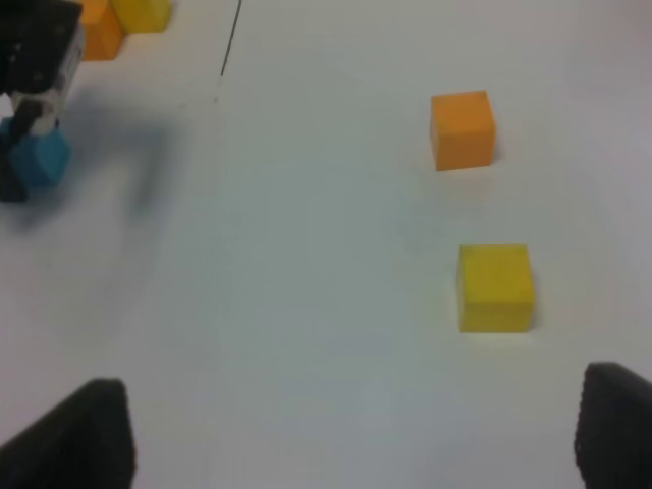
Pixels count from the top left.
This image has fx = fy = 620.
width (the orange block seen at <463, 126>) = 4 centimeters
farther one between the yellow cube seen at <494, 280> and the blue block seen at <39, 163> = the blue block
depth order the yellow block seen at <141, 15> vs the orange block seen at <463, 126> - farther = the yellow block
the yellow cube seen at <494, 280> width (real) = 4 centimeters
